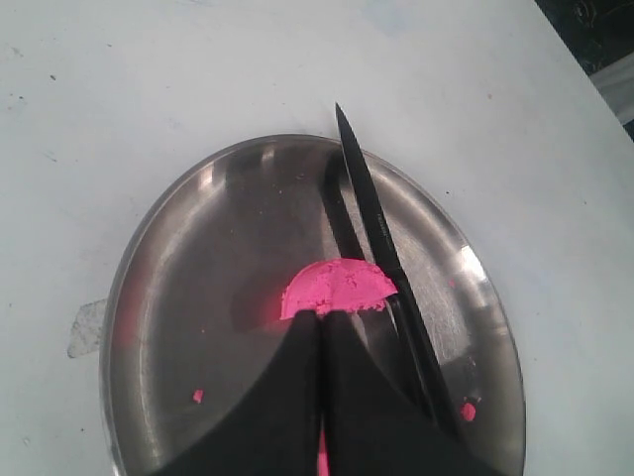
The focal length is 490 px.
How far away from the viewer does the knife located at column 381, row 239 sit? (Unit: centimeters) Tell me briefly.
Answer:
The knife located at column 381, row 239 sits about 30.3cm away.
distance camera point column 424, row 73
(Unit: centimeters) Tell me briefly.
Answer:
44.0cm or so.
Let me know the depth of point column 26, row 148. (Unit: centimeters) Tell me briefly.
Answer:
Roughly 23.0cm.
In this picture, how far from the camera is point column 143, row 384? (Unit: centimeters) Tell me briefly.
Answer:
Around 21.4cm.
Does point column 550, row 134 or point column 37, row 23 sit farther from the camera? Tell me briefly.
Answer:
Point column 550, row 134, it's more distant.
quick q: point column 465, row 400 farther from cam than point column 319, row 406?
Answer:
Yes
